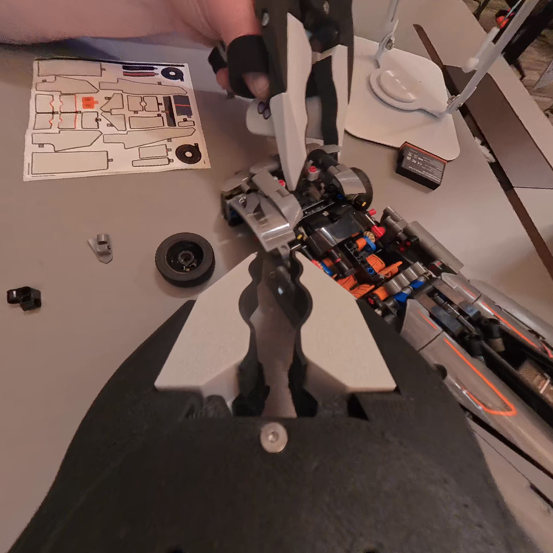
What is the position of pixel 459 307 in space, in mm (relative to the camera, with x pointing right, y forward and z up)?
(110, 139, -19)

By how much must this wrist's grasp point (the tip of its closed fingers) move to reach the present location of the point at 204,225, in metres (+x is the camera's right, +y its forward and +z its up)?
(-0.064, 0.053, 0.031)

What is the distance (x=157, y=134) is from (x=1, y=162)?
0.126 meters

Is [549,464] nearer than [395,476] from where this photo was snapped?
No

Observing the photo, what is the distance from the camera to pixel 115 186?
0.203m

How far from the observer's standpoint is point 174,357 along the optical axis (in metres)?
0.071

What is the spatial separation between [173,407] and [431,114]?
44.2cm

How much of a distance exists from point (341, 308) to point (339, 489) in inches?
2.22

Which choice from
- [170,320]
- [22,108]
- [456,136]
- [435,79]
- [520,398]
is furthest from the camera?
[435,79]

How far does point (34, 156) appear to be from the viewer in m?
0.199

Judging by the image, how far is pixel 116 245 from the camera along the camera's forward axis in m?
0.185

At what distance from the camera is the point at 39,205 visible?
18.5 centimetres

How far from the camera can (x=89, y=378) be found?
151mm

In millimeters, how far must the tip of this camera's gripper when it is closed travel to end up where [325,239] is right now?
39

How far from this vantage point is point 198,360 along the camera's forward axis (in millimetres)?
69

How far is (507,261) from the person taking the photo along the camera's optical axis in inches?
9.92

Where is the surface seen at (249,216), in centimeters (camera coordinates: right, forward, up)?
(-1.9, 16.6, 4.3)

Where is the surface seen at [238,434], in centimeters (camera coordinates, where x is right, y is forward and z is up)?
(-0.8, 5.0, -3.4)

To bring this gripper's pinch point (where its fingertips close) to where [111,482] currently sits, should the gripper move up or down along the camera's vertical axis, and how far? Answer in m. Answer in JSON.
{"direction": "down", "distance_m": 0.053}

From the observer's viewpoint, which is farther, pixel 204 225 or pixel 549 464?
pixel 204 225

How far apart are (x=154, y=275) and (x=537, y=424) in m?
0.234

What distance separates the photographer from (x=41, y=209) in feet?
0.606

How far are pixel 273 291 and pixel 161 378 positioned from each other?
129mm

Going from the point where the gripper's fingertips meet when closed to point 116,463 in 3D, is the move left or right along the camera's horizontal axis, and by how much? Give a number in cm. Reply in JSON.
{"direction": "left", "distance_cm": 3.2}

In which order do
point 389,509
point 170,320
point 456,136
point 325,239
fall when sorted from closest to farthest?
point 389,509
point 170,320
point 325,239
point 456,136

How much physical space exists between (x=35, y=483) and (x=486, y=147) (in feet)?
1.839

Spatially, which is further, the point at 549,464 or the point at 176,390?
the point at 549,464
